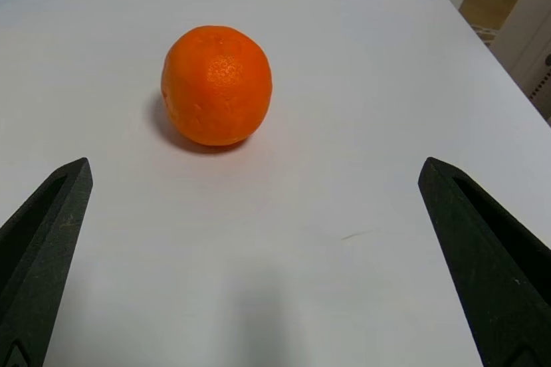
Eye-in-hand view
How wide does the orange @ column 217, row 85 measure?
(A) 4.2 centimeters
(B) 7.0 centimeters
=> B
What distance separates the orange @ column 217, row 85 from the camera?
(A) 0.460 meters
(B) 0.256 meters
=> B
